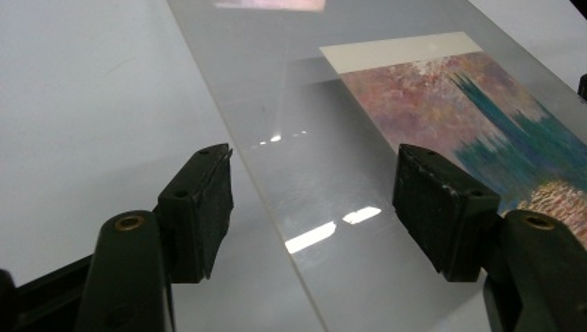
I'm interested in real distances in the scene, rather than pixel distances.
How distant is the spot at (2, 168) from the spot at (407, 289)? Answer in a sentence.
Answer: The direct distance between the spot at (407, 289) and the spot at (2, 168) works out to 19 centimetres.
What's the as-the-crow-flies distance from the spot at (312, 32) to the spot at (298, 24)? Reply in plain English.
Answer: Straight-line distance, the spot at (312, 32) to the spot at (298, 24): 1 centimetre.
What is the depth value of the spot at (312, 32)? Answer in a sentence.
Answer: Seen from the camera, the spot at (312, 32) lies at a depth of 21 centimetres.
From this vantage point, how far off is the spot at (298, 24)? Answer in a sentence.
Answer: Looking through the camera, the spot at (298, 24) is about 20 centimetres away.
